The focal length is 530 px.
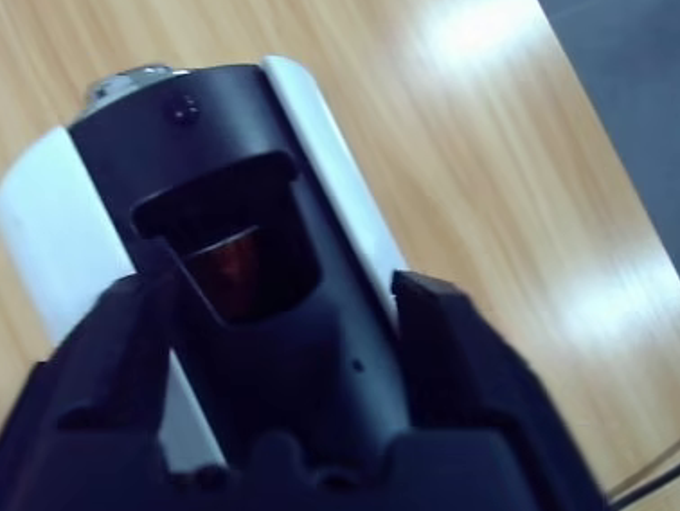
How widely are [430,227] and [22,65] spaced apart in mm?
285

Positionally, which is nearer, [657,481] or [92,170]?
[92,170]

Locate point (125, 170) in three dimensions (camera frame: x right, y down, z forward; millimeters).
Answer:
(-48, -19, 116)

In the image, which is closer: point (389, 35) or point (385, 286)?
point (385, 286)

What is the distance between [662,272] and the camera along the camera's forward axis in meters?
0.449

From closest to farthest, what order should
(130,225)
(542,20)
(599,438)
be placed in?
(130,225)
(599,438)
(542,20)

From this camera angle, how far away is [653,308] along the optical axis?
43.8cm

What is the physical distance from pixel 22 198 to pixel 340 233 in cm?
7.5

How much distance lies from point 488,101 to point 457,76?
0.030 meters

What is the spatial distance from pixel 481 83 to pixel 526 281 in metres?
0.152

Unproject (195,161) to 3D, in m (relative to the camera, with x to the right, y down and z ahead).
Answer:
(-0.033, -0.021, 0.121)

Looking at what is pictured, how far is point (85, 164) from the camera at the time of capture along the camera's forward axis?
0.378ft

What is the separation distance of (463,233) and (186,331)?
30.8 centimetres

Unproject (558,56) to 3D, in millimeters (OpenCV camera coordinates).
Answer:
(170, -155, 462)

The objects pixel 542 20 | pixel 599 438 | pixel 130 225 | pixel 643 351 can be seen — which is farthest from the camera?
pixel 542 20

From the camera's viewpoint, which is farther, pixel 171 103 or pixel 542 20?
pixel 542 20

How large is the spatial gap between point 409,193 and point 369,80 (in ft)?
0.283

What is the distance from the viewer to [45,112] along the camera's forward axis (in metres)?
0.319

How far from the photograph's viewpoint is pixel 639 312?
1.420ft

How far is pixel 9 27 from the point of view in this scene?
1.061ft

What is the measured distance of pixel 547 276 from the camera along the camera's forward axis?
41.3cm

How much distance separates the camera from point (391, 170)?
1.278 ft

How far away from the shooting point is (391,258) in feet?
0.462
